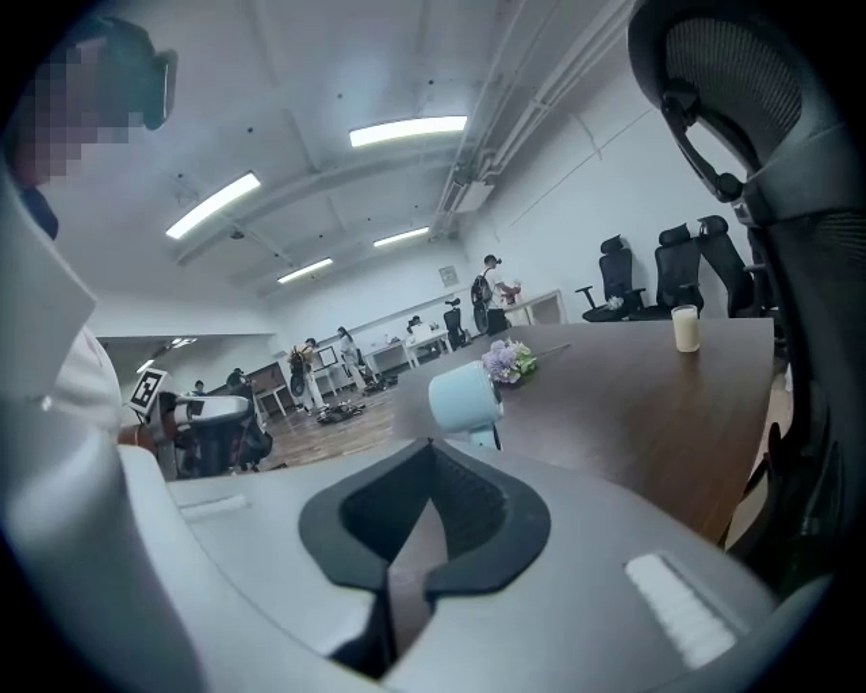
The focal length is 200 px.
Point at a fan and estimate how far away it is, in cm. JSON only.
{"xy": [467, 395], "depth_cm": 17.0}
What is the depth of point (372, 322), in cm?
538.4
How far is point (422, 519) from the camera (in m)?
0.214
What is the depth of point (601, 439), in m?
0.218
